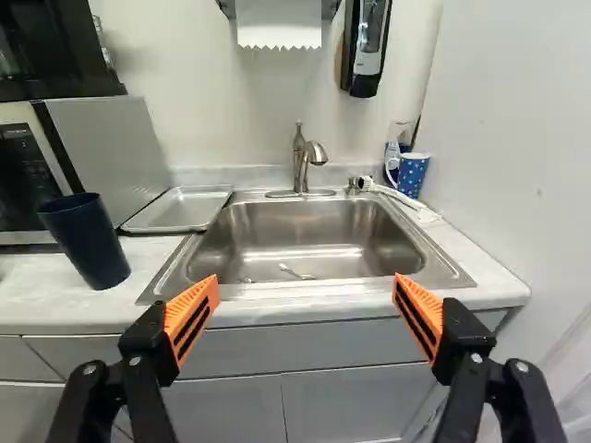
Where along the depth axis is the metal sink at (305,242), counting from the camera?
Its depth is about 0.842 m.
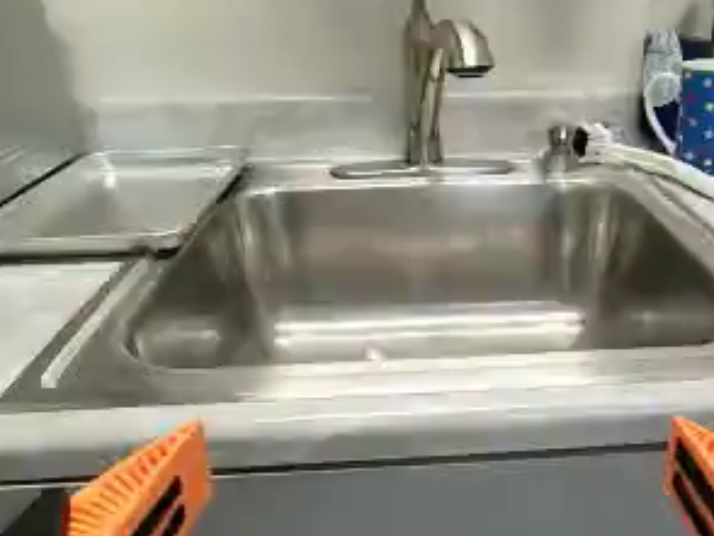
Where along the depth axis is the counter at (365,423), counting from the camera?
Its depth is about 0.388 m.
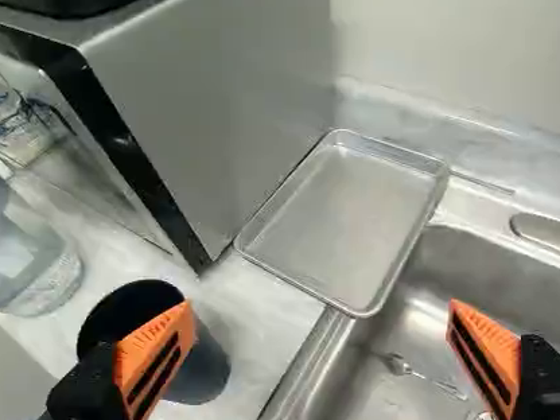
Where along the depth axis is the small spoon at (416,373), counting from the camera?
Its depth is about 0.537 m.
